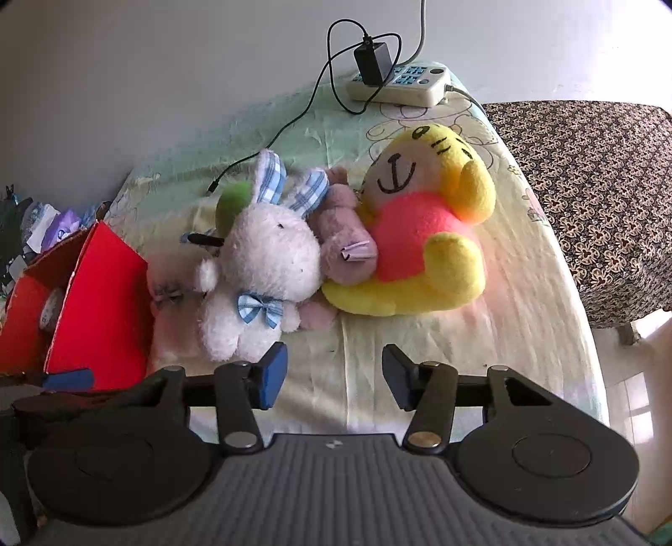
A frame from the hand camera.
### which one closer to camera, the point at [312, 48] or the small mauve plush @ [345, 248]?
The small mauve plush @ [345, 248], by the look of it.

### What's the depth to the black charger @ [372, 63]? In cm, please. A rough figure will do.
Close to 38 centimeters.

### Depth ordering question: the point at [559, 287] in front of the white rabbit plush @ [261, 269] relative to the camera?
No

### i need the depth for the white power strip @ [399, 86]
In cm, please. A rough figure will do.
About 40 centimeters.

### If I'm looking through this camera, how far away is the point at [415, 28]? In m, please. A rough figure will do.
Somewhere near 0.45 meters.

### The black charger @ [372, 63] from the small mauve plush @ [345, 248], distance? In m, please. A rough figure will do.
approx 0.34 meters

